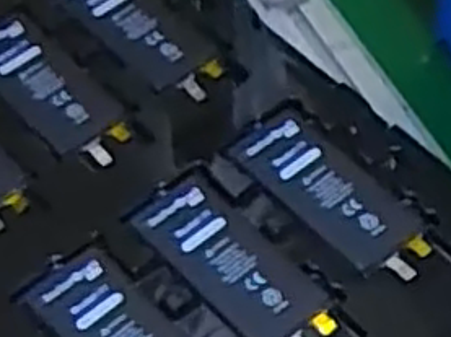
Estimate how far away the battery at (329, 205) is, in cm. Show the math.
Edge pixels: (248, 132), (415, 274)
Real size ~ 10.6 cm
Size in pixels = sqrt((415 - 248)**2 + (274 - 132)**2) = 219 px
Focal length ~ 1040 px
Distance from the camera = focal length * real size / size in pixels = 1040 * 10.6 / 219 = 50.3 cm
